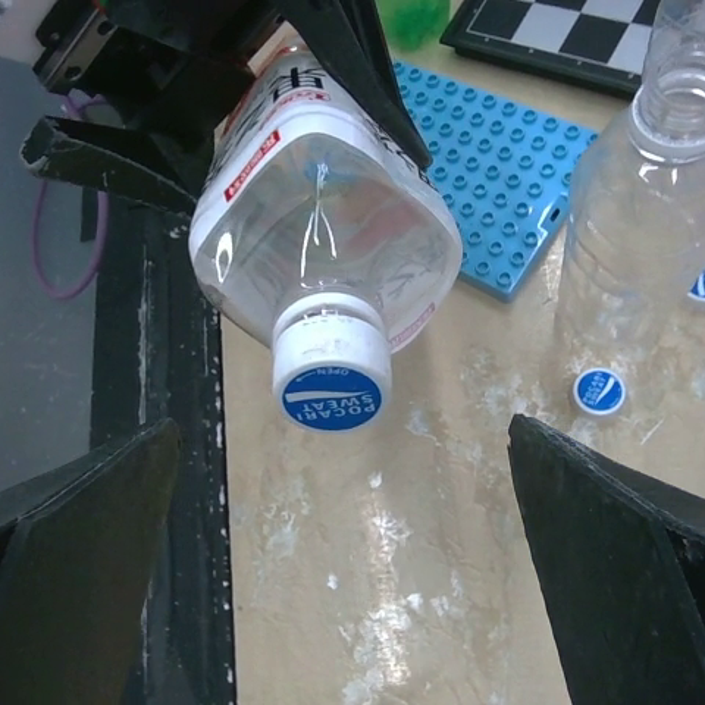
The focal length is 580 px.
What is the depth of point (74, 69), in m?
0.196
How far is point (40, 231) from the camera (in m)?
0.519
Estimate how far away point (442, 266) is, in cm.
19.5
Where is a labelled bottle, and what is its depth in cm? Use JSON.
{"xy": [326, 246], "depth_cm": 16.9}
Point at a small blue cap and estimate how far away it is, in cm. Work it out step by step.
Pixel: (597, 388)
Edge pixels: (573, 392), (624, 392)
Size in the image = 624 − 573 = 51 px
Actual size ≈ 2.9 cm
Distance = focal length × actual size / size in the image = 580 × 2.9 / 51 = 33.0 cm
